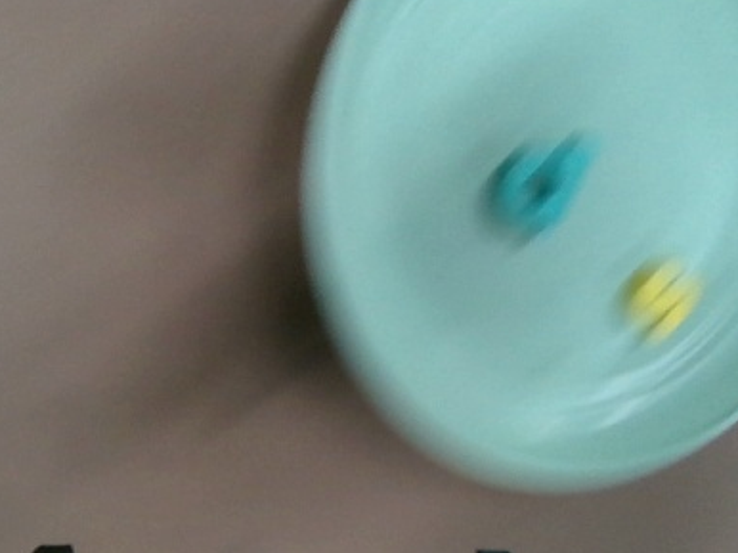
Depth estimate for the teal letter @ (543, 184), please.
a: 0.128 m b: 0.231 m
b: 0.231 m
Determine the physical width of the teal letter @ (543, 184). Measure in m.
0.025 m.
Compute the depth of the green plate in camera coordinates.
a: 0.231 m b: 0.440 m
a: 0.231 m
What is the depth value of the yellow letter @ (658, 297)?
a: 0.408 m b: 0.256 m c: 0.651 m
b: 0.256 m
